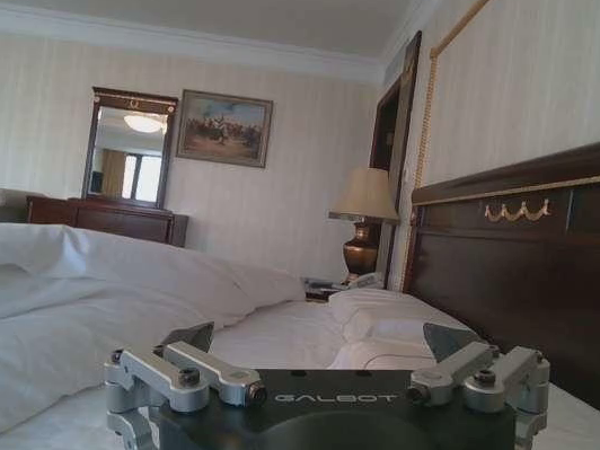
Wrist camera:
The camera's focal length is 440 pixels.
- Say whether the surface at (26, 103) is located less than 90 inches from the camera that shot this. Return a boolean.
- false
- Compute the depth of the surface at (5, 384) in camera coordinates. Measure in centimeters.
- around 63.8 centimeters
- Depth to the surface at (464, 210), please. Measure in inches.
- around 64.5 inches
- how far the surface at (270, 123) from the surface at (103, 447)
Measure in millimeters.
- around 3562 millimeters
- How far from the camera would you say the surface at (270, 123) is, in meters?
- around 3.975 meters
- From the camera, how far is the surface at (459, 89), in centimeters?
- around 201.0 centimeters
